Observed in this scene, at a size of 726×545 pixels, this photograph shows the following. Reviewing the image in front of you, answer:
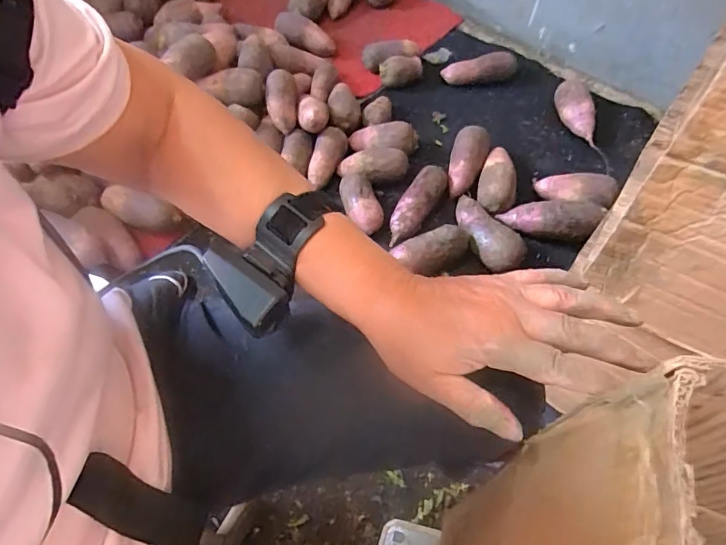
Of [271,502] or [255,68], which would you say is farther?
[255,68]

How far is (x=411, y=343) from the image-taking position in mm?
284

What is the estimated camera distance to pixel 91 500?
0.891 ft

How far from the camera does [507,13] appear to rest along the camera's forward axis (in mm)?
1263

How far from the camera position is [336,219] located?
0.317 meters

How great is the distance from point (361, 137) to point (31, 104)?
0.808m

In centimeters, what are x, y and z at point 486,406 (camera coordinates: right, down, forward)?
(6.8, 7.4, 26.3)

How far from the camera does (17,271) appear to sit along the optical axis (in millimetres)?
224

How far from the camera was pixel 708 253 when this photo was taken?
408mm

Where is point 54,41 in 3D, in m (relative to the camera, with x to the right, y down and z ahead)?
(-0.154, -0.116, 0.239)

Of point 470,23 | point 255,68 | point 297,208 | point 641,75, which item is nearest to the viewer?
point 297,208

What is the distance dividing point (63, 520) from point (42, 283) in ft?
0.430

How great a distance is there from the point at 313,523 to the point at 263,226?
514 mm

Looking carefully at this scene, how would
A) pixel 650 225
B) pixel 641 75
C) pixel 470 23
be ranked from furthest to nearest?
pixel 470 23, pixel 641 75, pixel 650 225

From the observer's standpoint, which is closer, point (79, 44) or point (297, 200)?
point (79, 44)

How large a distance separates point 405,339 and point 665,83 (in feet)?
3.859

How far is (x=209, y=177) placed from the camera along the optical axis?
1.034 ft

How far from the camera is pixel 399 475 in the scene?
694 mm

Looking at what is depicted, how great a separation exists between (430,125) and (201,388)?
90.1cm

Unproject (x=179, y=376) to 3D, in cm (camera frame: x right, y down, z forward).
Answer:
(-14.5, 8.2, 37.8)

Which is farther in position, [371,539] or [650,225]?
[371,539]

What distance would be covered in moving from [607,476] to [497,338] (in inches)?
3.30

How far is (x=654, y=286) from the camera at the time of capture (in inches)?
17.95
